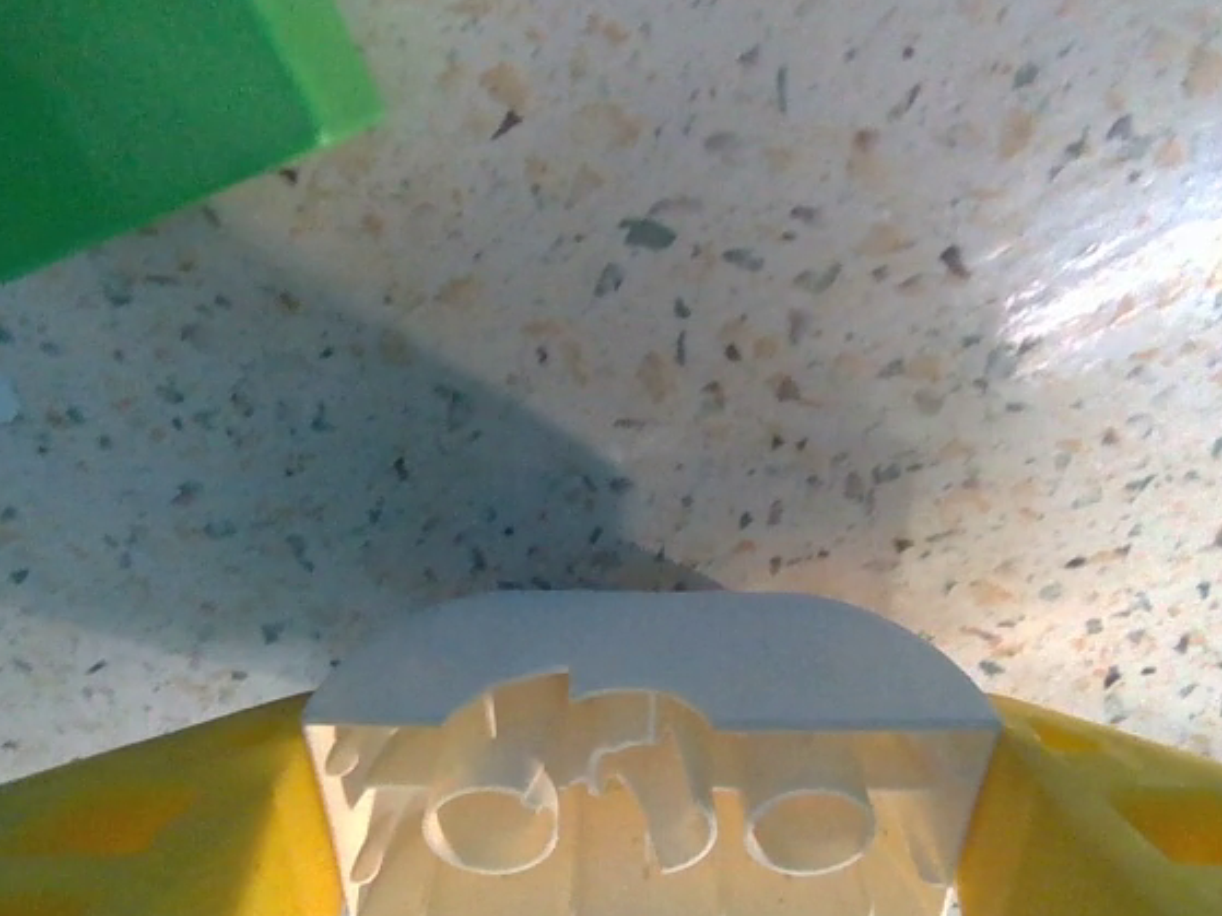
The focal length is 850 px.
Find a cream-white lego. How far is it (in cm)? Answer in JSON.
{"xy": [650, 744], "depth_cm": 8.3}
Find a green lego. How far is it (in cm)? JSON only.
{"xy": [116, 81], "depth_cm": 6.1}
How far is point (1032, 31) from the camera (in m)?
0.072
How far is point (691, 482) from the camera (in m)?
0.093
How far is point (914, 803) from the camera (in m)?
0.083
